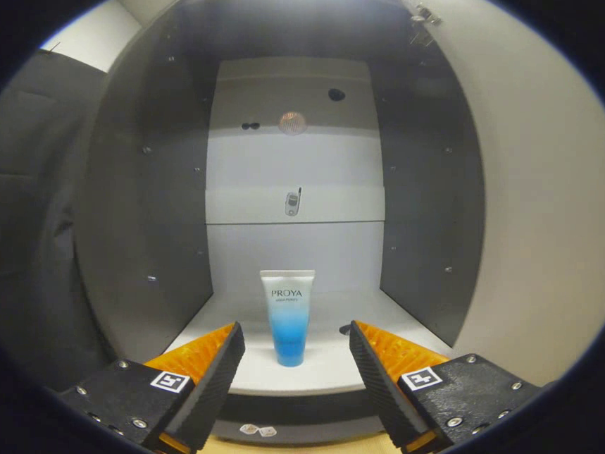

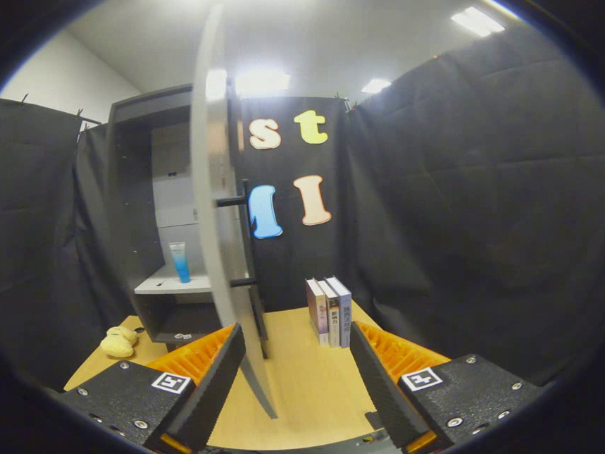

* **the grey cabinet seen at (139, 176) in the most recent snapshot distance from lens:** 61.3 centimeters
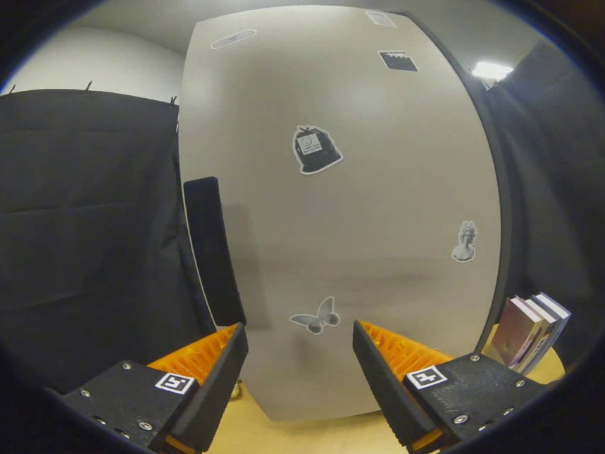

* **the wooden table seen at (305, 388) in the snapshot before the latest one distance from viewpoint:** 45.1 centimeters
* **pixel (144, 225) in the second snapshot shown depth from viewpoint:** 62.9 centimeters
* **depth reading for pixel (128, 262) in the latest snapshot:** 68.4 centimeters
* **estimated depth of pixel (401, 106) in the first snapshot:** 29.9 centimeters
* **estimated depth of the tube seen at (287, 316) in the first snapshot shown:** 19.2 centimeters
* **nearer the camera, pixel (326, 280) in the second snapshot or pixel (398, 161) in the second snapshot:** Pixel (326, 280) in the second snapshot
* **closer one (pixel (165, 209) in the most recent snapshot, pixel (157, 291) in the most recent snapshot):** Pixel (157, 291) in the most recent snapshot
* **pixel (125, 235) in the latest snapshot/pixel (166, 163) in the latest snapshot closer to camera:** Pixel (125, 235) in the latest snapshot
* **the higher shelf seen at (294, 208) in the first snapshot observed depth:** 39.7 centimeters
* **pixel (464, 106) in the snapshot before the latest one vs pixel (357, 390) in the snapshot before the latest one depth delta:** 11.6 centimeters
